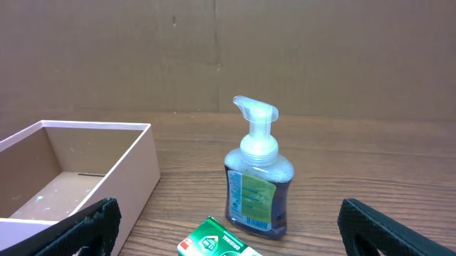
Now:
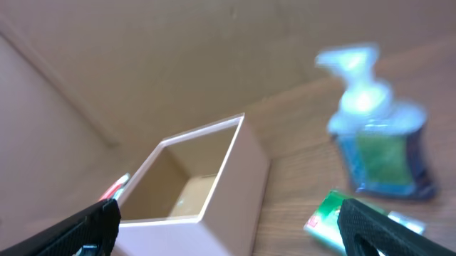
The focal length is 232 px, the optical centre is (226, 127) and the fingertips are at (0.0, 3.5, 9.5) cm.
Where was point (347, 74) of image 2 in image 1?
[253, 121]
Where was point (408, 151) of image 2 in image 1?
[274, 197]
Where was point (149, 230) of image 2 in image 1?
out of view
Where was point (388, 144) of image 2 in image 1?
[264, 187]
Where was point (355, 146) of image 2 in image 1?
[240, 182]
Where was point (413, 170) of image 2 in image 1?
[273, 212]
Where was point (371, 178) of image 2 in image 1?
[243, 212]
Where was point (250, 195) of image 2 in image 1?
[130, 206]
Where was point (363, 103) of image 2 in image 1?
[257, 149]
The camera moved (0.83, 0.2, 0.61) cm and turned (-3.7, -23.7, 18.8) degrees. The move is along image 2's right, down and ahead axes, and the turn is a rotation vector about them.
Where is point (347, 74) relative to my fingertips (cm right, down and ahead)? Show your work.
In image 1: (253, 121)
Lens distortion: small
Corrected for the turn = (253, 121) rotated by (3.7, 23.7, -18.8) degrees = (353, 77)
Parallax in x = 353 - 347 = 6 px, too small to triangulate
Estimated depth ≈ 20.4 cm
Right of the camera ≈ 10.8 cm
Down from the camera ≈ -4.6 cm
Offset = (right, down, depth) - fingertips = (10.8, -4.6, 20.4) - (0.0, 3.5, 9.5) = (10.8, -8.1, 10.9) cm
Between the fingers? no
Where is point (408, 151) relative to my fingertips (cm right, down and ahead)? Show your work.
In image 1: (274, 197)
Lens distortion: small
Corrected for the turn = (274, 197) rotated by (3.7, 23.7, -18.8) degrees = (411, 154)
Parallax in x = 411 - 408 = 3 px, too small to triangulate
Estimated depth ≈ 20.4 cm
Right of the camera ≈ 16.3 cm
Down from the camera ≈ 2.2 cm
Offset = (right, down, depth) - fingertips = (16.3, 2.2, 20.4) - (0.0, 3.5, 9.5) = (16.3, -1.3, 10.9) cm
Between the fingers? no
